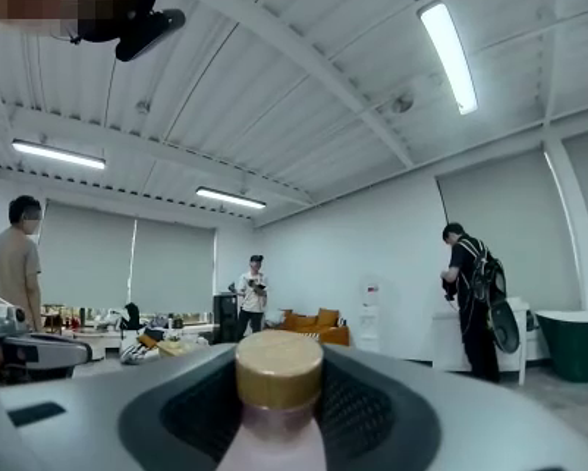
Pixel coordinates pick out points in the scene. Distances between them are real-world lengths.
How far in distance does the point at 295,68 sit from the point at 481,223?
280.4 cm

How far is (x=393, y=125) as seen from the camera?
2.329 metres

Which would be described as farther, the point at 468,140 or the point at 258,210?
the point at 258,210

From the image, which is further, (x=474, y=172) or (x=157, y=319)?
(x=157, y=319)

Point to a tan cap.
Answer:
[277,369]

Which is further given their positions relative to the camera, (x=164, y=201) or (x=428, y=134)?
(x=164, y=201)

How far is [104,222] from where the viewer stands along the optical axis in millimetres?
3403

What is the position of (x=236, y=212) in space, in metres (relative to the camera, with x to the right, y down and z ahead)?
(-1.298, -0.537, 4.907)

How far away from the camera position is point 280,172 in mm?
3292

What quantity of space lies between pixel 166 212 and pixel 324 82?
379.6 cm

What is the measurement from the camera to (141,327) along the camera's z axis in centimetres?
331.7

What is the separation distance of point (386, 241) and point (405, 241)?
287 millimetres

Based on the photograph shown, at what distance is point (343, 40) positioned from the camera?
1344mm

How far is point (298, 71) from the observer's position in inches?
63.68

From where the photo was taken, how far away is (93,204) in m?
3.205

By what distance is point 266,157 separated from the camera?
9.435 feet

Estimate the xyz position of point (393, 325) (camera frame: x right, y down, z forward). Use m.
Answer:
(1.421, 1.260, 2.893)

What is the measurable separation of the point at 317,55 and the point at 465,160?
97.25 inches
